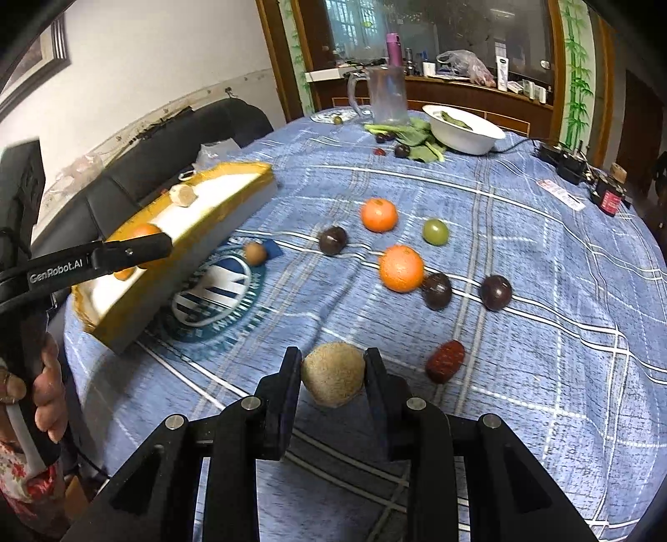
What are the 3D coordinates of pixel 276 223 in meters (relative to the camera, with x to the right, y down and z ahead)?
(-0.061, -0.073, 0.282)

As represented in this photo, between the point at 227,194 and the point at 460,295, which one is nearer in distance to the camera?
the point at 460,295

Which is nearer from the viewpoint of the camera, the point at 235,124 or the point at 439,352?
the point at 439,352

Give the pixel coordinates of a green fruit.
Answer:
(436, 232)

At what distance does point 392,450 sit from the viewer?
6.5 cm

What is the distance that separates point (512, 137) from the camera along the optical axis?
40.0 cm

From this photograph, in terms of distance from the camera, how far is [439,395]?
0.448 feet

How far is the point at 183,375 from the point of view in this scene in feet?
0.559

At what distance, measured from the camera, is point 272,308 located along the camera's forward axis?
7.96 inches

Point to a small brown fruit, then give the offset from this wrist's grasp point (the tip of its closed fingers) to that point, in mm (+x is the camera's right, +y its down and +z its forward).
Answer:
[254, 253], offset (-70, -67, 98)

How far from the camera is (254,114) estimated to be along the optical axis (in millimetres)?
1155

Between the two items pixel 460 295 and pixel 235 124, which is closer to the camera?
pixel 460 295

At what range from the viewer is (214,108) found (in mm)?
990

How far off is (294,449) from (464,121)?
54.8 cm

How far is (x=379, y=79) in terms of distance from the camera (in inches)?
14.78

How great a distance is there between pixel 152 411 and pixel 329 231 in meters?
0.218

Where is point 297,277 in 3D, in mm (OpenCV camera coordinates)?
(-28, -9, 221)

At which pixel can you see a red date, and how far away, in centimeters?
(445, 361), 13.6 centimeters

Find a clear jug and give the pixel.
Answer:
(386, 96)

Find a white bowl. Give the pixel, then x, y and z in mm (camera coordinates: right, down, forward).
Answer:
[467,129], at (209, -239, 292)

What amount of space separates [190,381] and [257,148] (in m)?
0.476

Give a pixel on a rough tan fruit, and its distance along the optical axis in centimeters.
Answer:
(334, 373), 10.7 centimeters

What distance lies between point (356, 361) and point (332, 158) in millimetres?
341
